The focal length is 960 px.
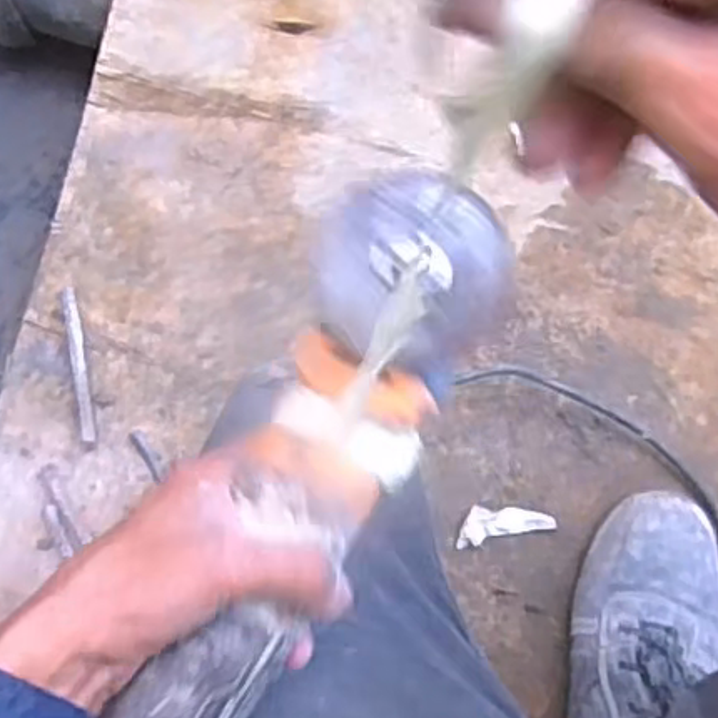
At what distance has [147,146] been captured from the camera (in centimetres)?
76.6

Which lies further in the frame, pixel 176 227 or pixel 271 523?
pixel 176 227

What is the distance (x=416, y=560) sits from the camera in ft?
1.745

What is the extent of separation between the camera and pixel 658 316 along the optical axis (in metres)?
0.774

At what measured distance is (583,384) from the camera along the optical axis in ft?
2.489

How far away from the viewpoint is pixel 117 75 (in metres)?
0.761

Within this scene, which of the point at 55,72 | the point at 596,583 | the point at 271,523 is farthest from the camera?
the point at 55,72

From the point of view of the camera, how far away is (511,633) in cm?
76.1

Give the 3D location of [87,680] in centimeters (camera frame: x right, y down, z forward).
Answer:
(-10.7, 12.7, 37.6)

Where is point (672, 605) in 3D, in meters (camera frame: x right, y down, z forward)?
(0.230, 0.181, 0.704)

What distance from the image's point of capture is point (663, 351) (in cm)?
77.3

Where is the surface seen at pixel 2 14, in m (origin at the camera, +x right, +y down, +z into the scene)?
(-0.296, -0.286, 0.798)

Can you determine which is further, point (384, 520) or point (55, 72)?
point (55, 72)

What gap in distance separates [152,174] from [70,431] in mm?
218

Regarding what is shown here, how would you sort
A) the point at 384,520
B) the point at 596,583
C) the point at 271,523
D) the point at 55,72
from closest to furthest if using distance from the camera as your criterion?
the point at 271,523
the point at 384,520
the point at 596,583
the point at 55,72

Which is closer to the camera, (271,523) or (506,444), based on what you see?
(271,523)

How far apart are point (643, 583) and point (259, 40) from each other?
0.515 metres

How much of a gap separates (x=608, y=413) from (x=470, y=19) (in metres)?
0.569

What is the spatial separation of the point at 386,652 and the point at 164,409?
0.354 meters

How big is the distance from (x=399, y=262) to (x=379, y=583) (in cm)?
19.6

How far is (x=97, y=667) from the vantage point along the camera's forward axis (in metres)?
0.370

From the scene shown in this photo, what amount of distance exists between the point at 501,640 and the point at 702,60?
626 millimetres

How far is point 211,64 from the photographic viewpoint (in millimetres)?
774
